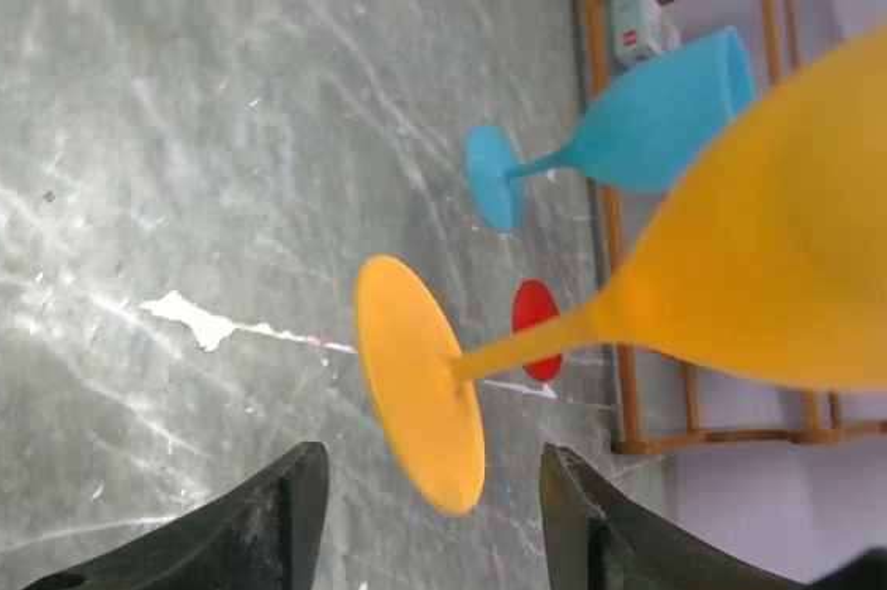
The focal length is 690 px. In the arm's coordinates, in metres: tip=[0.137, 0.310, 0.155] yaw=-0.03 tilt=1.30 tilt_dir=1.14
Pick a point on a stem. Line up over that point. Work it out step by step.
Stem: pixel (570, 332)
Going straight down, the gripper lands at: (91, 484)
Gap right in the image ≈ 0.041 m
Gap up in the image ≈ 0.036 m
Image right, in the arm's axes = (cos(yaw), sin(yaw)) = (cos(-0.03), sin(-0.03)) = (1.000, -0.030)
Image up, in the arm's axes = (-sin(yaw), cos(yaw)) = (0.030, 1.000)
Move = gap right × image right + gap up × image up = 0.041 × (1.000, -0.030) + 0.036 × (0.030, 1.000) = (0.042, 0.035) m
Goal = tip + move = (0.137, 0.310) + (0.042, 0.035) = (0.179, 0.345) m
Distance to move = √(0.042² + 0.035²) = 0.055 m
Already lined up (within 0.02 m)? 0.055 ≥ 0.02, so no
